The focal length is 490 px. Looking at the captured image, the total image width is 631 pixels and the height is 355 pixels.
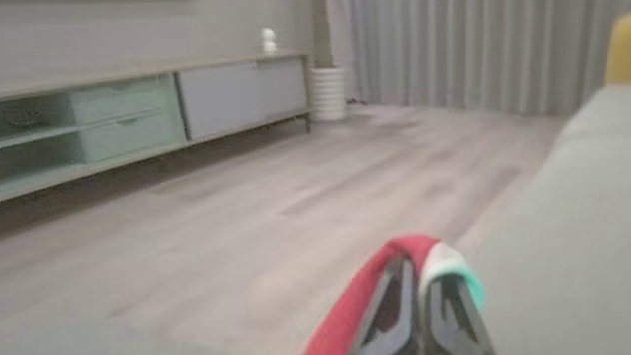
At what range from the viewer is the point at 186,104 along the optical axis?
2.427 m

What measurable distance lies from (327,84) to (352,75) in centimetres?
80.1

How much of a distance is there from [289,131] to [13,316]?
6.814 ft

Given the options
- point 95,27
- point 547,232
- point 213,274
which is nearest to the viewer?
point 547,232

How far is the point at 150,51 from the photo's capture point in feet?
8.839

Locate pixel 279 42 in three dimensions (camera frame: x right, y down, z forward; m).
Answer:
(-0.209, -0.850, 3.344)

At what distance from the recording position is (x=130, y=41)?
2.613m

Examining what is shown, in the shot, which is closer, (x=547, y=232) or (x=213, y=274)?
(x=547, y=232)

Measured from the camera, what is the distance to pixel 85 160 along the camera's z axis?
7.020ft

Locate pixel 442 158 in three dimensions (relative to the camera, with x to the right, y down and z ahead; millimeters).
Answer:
(623, -100, 2397)

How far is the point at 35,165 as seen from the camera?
7.153 ft

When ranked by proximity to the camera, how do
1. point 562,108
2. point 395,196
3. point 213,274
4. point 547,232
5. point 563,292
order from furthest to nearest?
point 562,108
point 395,196
point 213,274
point 547,232
point 563,292

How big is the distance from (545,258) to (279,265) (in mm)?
979

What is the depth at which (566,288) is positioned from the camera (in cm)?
54.2

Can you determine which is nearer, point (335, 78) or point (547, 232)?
point (547, 232)

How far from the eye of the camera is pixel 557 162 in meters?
1.095

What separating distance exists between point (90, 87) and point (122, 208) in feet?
1.565

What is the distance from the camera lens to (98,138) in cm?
216.1

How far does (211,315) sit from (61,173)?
110.8cm

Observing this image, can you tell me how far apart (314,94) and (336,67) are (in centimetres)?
41.0

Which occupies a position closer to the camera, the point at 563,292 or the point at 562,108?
the point at 563,292

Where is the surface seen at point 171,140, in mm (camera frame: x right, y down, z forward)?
(-625, -158, 2402)

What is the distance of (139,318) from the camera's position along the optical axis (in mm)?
1303
